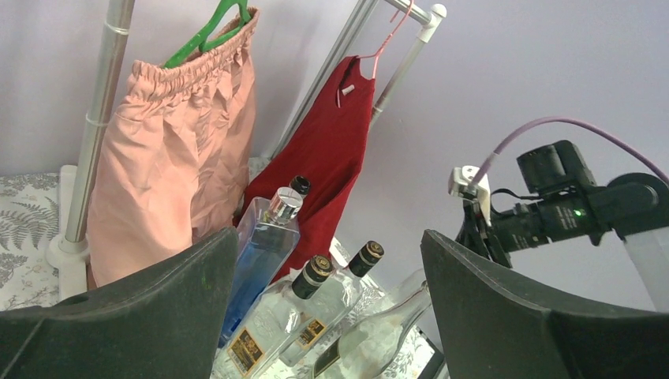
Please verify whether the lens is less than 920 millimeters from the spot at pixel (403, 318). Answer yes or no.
Yes.
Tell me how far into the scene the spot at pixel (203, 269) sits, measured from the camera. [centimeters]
Approximately 10.9 centimeters.
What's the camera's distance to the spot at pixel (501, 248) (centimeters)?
Approximately 44.5 centimeters.
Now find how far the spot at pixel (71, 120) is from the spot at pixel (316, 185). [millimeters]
Approximately 435 millimeters.
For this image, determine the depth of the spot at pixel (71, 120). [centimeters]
Approximately 57.3 centimeters.
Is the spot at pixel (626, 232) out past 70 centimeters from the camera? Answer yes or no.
No.
